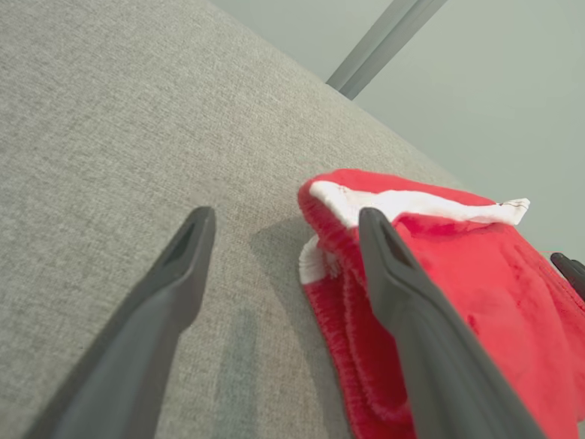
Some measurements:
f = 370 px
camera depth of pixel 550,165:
30.9 inches
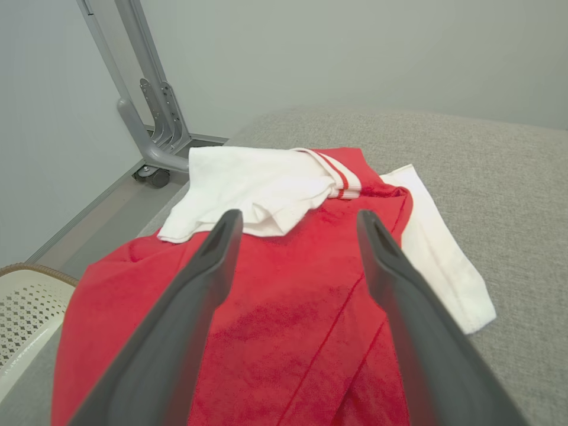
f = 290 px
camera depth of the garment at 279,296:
5.5 inches
